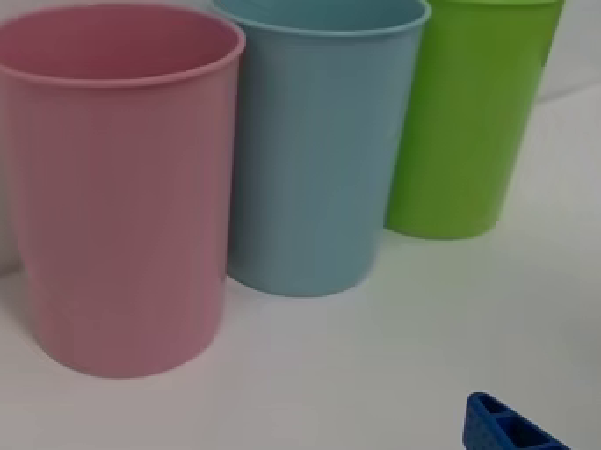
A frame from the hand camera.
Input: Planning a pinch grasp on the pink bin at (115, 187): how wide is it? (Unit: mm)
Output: 146 mm
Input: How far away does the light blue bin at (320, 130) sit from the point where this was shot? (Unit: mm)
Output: 488 mm
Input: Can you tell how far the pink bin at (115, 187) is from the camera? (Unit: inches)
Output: 16.0 in
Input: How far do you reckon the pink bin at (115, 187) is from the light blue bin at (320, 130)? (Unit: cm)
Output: 16.3 cm
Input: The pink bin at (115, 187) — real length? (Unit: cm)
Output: 26.6 cm
